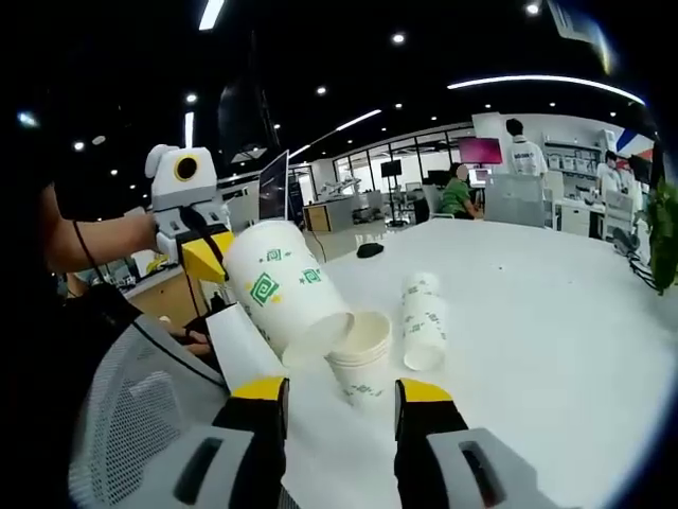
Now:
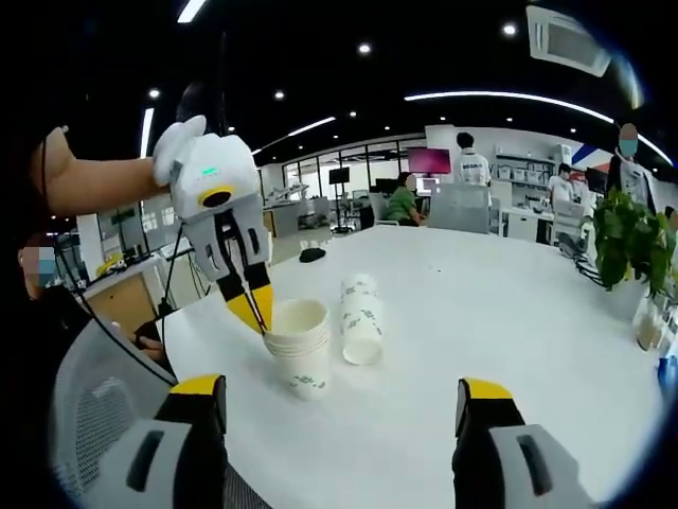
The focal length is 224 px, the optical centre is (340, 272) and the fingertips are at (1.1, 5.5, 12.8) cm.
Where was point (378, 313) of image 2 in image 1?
[443, 316]
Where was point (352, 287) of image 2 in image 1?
[414, 287]
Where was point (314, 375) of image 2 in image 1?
[371, 384]
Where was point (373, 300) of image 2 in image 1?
[436, 301]
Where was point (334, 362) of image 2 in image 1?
[393, 367]
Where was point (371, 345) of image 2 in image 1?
[434, 351]
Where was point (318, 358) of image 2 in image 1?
[376, 367]
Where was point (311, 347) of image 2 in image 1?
[373, 355]
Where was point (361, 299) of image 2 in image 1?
[424, 300]
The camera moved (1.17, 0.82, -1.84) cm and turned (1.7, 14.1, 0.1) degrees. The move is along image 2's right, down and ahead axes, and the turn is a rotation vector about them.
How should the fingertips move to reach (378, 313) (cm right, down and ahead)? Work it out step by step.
Same point in image 1: (443, 316)
Lens distortion: small
Corrected for the turn = (443, 316) rotated by (-1.7, -14.1, -0.1) degrees = (382, 319)
Parallax in y = 319 - 313 = 6 px, too small to triangulate
Depth by eye ~ 32.1 cm
Right of the camera ~ 5.6 cm
Down from the camera ~ 6.1 cm
Offset = (right, down, depth) - fingertips = (5.6, 6.1, 32.1) - (1.1, 5.5, 12.8) = (4.5, 0.6, 19.3) cm
Between the fingers? no
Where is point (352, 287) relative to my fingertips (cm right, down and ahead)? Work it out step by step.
Same point in image 1: (414, 287)
Lens distortion: small
Corrected for the turn = (414, 287) rotated by (-1.7, -14.1, -0.1) degrees = (357, 293)
Parallax in y = 293 - 287 = 6 px, too small to triangulate
Depth by eye ~ 39.3 cm
Right of the camera ~ 2.1 cm
Down from the camera ~ 2.8 cm
Offset = (right, down, depth) - fingertips = (2.1, 2.8, 39.3) - (1.1, 5.5, 12.8) = (1.0, -2.7, 26.5) cm
Between the fingers? no
